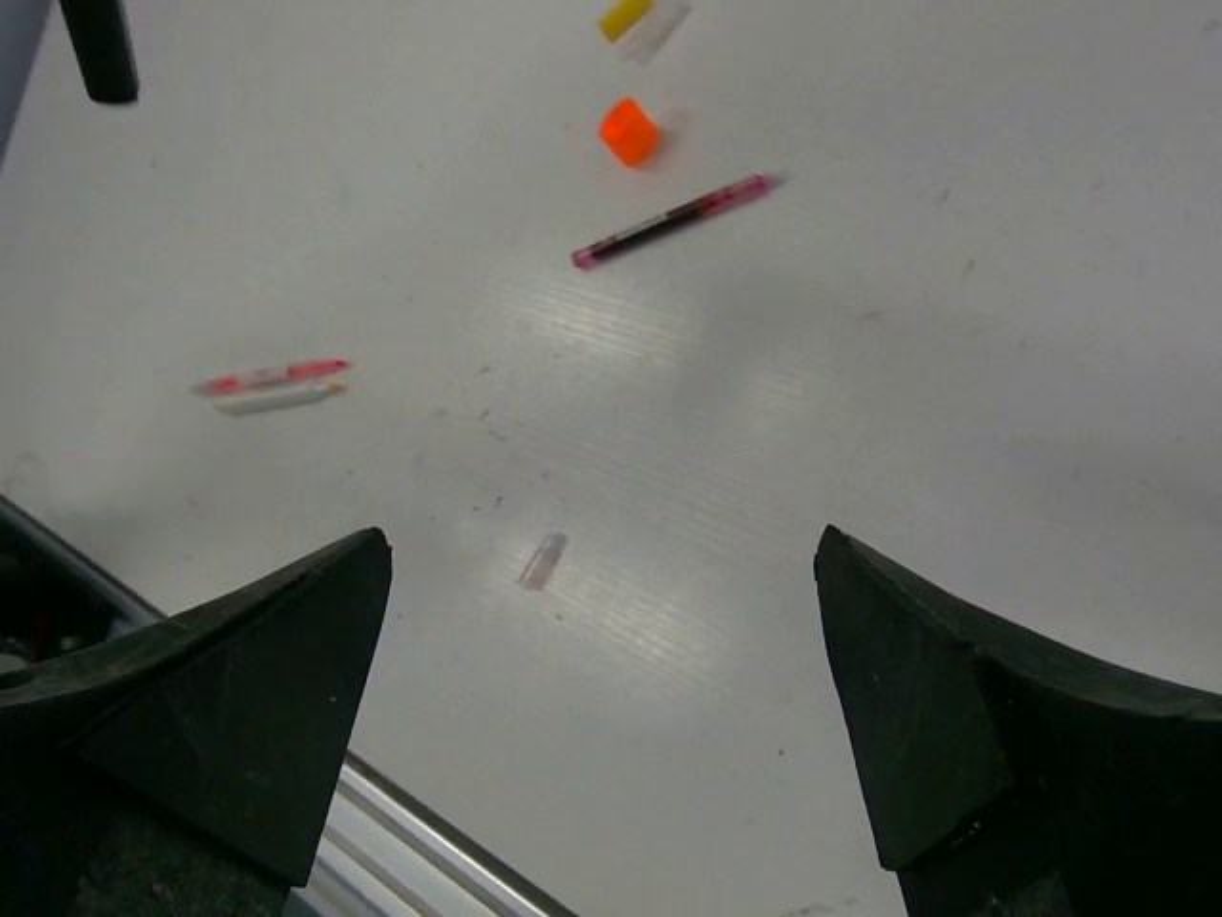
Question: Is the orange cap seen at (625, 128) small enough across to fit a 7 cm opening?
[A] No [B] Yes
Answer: [B] Yes

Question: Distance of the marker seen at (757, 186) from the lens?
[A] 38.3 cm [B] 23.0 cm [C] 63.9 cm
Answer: [A] 38.3 cm

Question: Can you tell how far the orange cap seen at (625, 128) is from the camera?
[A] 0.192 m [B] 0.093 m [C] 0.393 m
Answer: [C] 0.393 m

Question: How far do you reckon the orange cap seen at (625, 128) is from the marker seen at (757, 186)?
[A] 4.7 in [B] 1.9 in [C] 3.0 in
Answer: [C] 3.0 in

